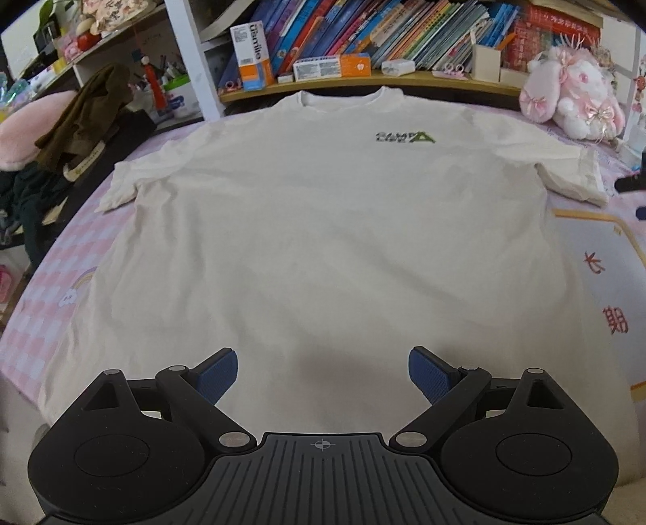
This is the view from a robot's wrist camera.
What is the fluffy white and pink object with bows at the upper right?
A plush toy

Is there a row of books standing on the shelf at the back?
Yes, there is.

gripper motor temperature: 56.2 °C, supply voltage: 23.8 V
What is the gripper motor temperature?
The gripper motor temperature is 56.2 °C.

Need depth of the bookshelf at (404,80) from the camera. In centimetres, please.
Approximately 45.2 cm

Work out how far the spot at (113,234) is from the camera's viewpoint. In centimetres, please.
Approximately 32.8 cm

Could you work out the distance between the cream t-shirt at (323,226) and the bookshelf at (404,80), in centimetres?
Approximately 39.6 cm

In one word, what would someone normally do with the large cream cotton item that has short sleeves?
Wear

